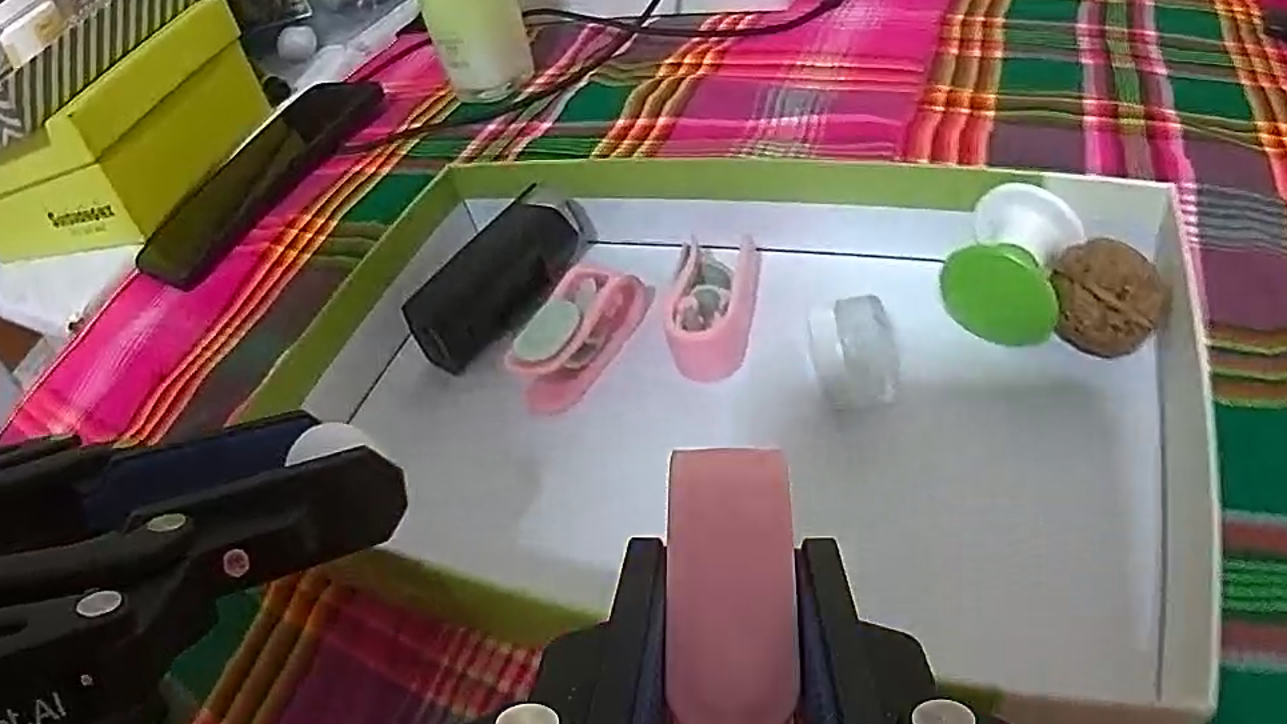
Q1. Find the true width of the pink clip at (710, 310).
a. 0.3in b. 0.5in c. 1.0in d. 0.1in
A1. c. 1.0in

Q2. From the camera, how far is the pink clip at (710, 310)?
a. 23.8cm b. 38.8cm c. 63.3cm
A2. a. 23.8cm

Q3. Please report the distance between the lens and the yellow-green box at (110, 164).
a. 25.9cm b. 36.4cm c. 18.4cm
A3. b. 36.4cm

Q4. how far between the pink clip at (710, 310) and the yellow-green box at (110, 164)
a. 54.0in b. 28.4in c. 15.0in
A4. c. 15.0in

